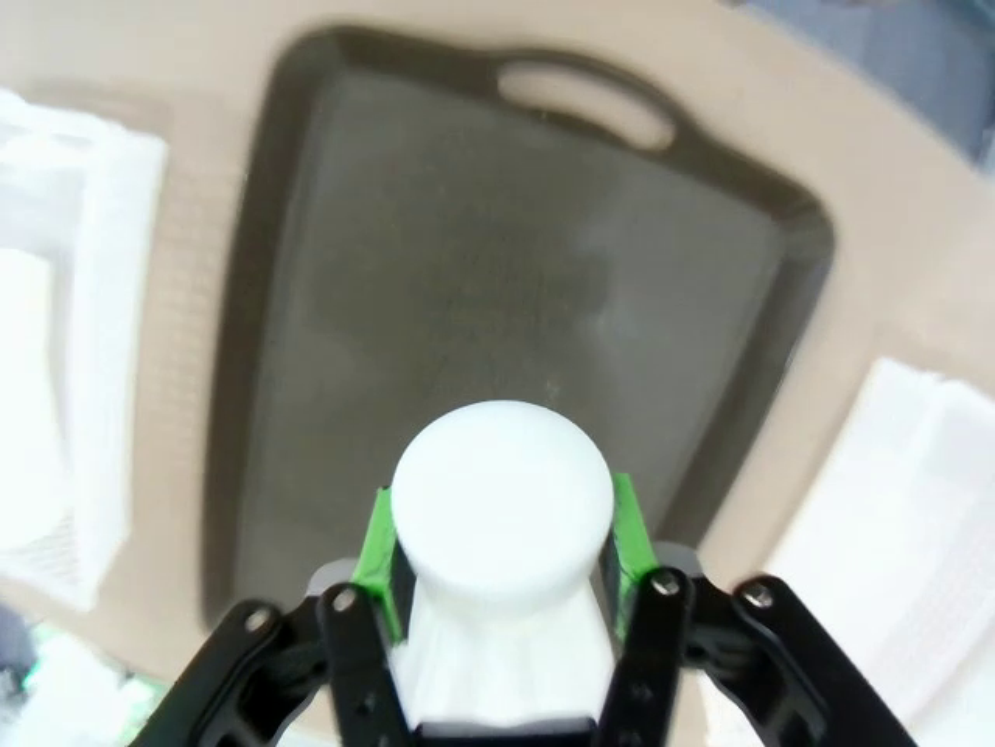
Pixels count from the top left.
The white cap has a width of 0.052 metres.
